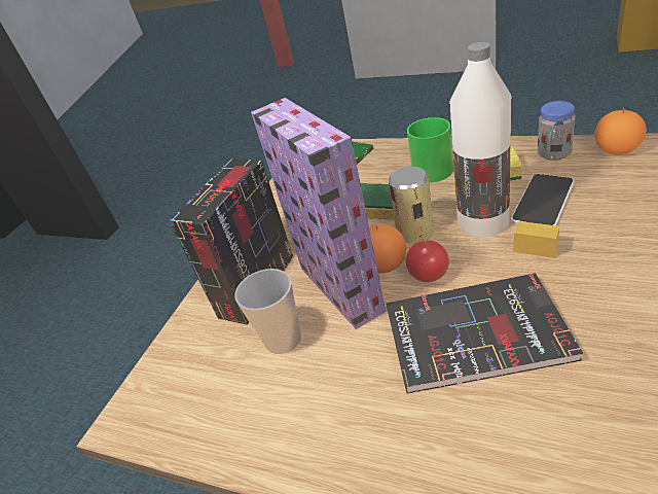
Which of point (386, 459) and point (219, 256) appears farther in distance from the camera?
point (219, 256)

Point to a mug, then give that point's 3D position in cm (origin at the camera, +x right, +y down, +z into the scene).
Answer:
(431,148), at (19.7, -18.9, 99.2)

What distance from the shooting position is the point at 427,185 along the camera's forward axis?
2.770ft

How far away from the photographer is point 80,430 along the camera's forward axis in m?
1.540

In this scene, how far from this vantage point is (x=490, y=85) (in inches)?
28.77

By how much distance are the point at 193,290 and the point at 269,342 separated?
246mm

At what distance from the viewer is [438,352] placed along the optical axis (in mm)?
699

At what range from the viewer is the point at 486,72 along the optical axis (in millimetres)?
727

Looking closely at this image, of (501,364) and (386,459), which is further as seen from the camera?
(501,364)

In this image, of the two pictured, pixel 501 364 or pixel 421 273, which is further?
pixel 421 273

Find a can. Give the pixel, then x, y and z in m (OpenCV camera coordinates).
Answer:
[411, 204], at (0.136, -0.070, 0.849)

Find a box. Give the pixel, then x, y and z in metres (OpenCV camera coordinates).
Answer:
(232, 233), at (-0.144, -0.021, 0.773)

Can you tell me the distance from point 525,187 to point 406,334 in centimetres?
41.8

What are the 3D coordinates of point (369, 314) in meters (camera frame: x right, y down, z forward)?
(0.061, 0.102, 0.780)

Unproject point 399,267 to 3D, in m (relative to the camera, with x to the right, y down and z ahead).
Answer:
(0.119, 0.034, 0.868)

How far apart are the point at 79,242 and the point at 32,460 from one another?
3.709ft

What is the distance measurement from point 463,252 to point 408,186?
0.147m

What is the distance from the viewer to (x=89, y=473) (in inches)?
55.87

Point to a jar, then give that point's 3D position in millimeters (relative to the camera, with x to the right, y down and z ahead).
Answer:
(555, 130), at (425, -219, 967)

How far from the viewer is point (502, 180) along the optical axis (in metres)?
0.817

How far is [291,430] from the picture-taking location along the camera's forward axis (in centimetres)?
67.1
